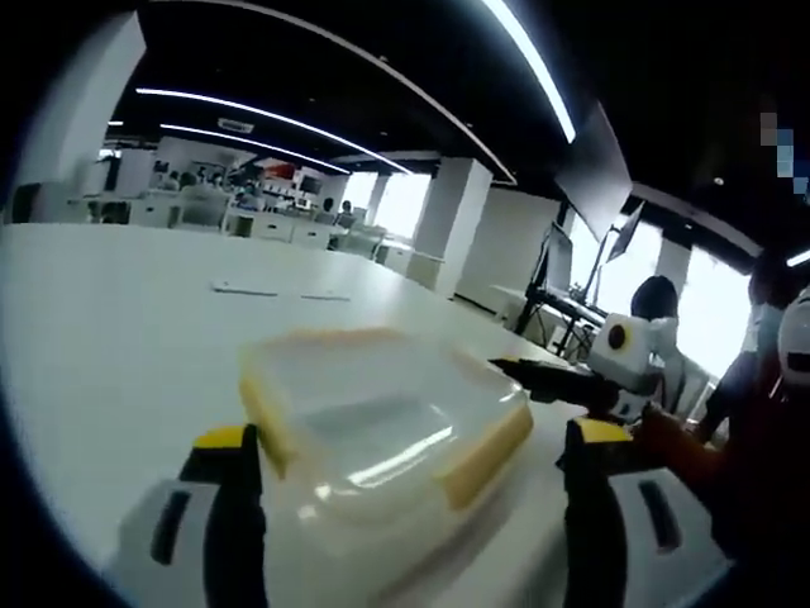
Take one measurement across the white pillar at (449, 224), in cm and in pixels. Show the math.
Actual size ≈ 100.5 cm
Edge pixels: (423, 215), (473, 233)
Size in the image = √((473 - 423)² + (233 - 215)²) = 53 px
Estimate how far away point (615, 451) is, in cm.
6.0
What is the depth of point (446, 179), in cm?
464.8
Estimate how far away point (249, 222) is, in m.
2.06
